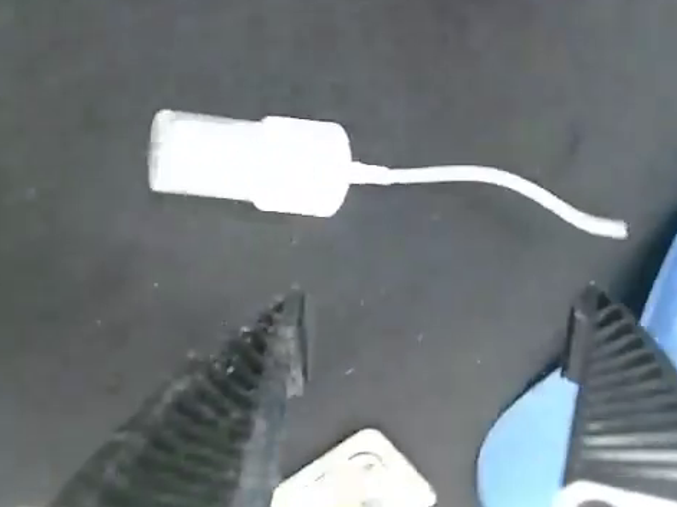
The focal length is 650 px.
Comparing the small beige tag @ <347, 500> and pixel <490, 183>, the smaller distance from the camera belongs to pixel <490, 183>.
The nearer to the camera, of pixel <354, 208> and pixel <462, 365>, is pixel <354, 208>.
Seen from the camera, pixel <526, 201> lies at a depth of 22.7 cm.
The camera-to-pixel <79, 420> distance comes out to 20.3 cm.
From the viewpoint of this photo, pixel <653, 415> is 9.7 cm away.
